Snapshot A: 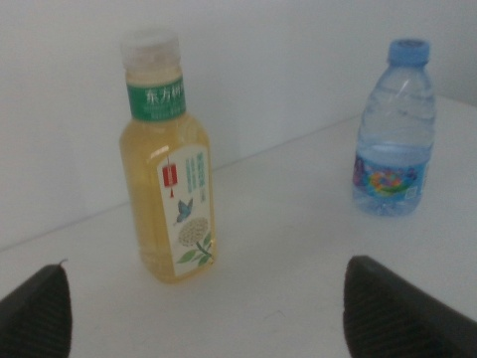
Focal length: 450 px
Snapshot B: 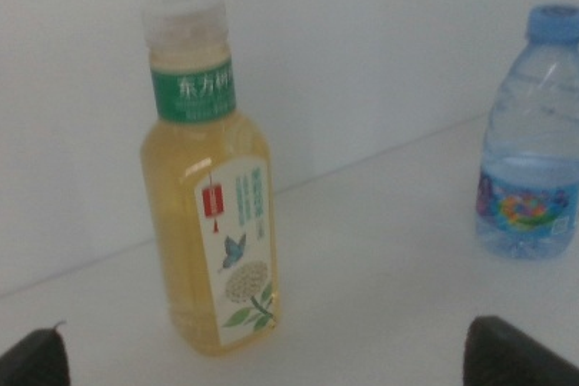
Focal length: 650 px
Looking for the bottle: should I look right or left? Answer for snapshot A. Right
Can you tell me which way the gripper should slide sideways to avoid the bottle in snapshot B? Left
